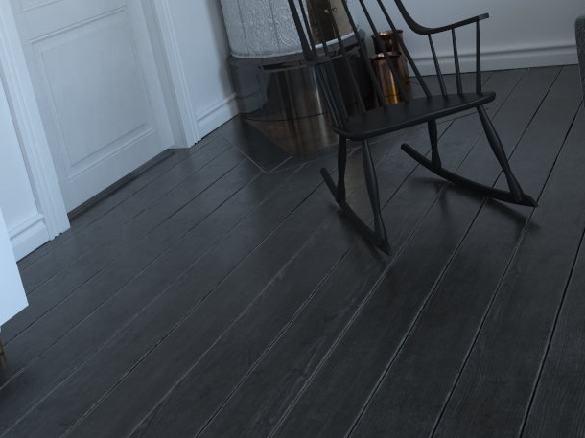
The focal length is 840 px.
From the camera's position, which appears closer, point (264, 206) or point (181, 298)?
point (181, 298)

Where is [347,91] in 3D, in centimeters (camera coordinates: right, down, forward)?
(29, -66, 435)

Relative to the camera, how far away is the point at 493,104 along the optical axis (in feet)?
12.9

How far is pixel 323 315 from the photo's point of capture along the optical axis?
244 centimetres

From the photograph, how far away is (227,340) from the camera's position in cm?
241

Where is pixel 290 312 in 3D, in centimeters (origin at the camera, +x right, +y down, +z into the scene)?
(-1, 26, 249)

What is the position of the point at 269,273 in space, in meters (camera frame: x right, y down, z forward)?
(-0.07, 0.17, 2.74)

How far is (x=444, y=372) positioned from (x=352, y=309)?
0.41m

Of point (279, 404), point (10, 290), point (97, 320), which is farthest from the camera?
point (97, 320)

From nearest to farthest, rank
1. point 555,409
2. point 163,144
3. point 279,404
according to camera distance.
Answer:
point 555,409, point 279,404, point 163,144

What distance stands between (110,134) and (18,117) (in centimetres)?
65

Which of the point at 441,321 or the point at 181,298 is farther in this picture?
the point at 181,298

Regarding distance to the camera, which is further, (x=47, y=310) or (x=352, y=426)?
(x=47, y=310)

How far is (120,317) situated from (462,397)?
3.70ft

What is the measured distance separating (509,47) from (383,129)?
206 centimetres

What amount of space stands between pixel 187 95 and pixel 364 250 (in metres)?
1.78

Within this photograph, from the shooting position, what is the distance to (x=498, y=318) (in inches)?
88.9

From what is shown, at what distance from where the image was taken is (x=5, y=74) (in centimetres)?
313

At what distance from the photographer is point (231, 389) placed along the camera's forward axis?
7.18 ft

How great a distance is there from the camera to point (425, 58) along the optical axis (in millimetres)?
4599

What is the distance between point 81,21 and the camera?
11.9ft

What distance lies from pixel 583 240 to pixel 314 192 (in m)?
1.10

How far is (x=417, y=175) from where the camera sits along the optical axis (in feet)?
10.8
